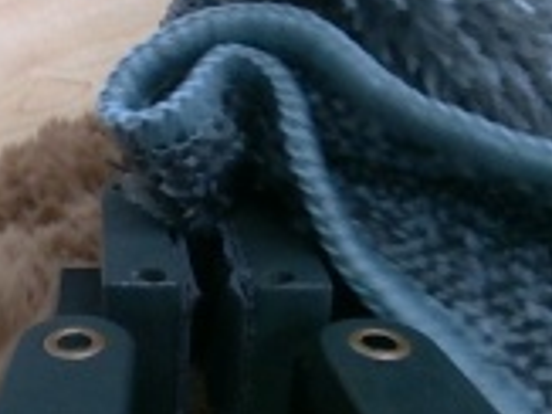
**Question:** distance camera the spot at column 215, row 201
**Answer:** Around 4.0 in

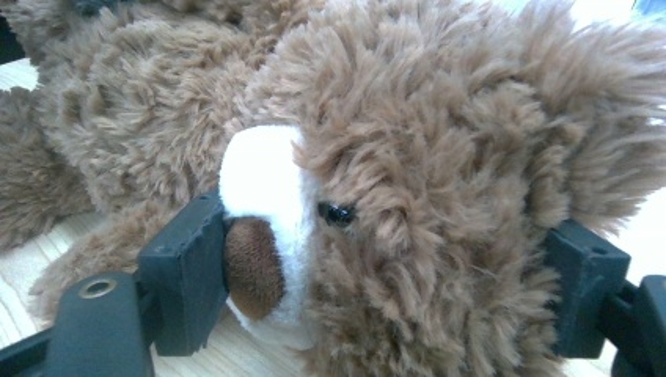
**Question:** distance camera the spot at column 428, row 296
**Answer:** Around 2.7 in

